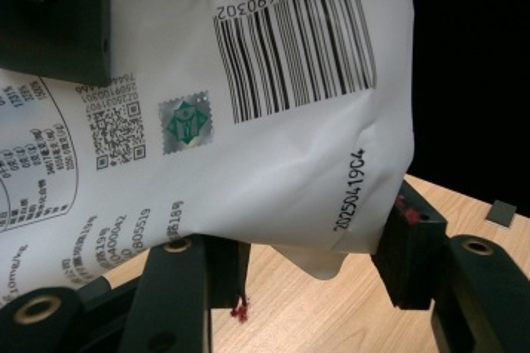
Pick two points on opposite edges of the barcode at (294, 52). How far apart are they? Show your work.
Actual span ~ 2.8 cm
Opposite edges: (226, 70), (367, 34)
Span in the image = sqrt((367 - 226)**2 + (70 - 34)**2) = 146 px
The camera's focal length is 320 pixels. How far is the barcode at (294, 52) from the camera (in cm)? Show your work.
Depth = focal length * actual span / span in the image = 320 * 2.8 / 146 = 6.1 cm
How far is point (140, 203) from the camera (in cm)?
7.1
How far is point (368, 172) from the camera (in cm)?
6.3
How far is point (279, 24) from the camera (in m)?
0.061
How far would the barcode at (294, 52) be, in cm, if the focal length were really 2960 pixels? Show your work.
Depth = focal length * actual span / span in the image = 2960 * 2.8 / 146 = 56.8 cm
